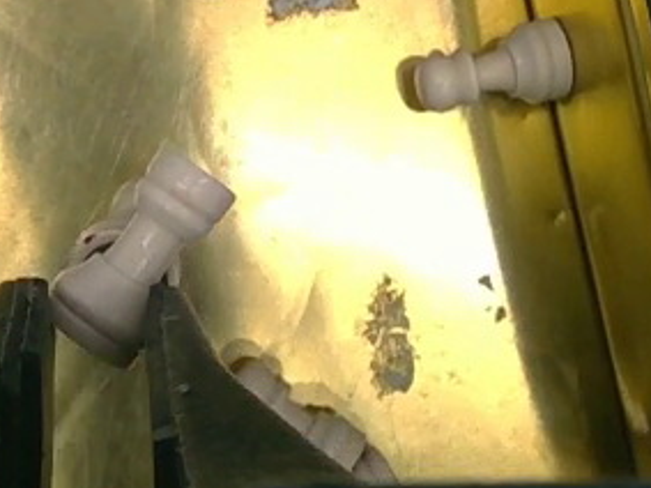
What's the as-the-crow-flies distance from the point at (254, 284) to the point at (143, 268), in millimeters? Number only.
65
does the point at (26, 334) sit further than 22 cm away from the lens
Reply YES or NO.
NO
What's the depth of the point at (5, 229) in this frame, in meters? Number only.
0.196
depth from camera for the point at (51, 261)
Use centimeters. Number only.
19.9
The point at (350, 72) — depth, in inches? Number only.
8.1
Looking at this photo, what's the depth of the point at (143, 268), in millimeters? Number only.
143
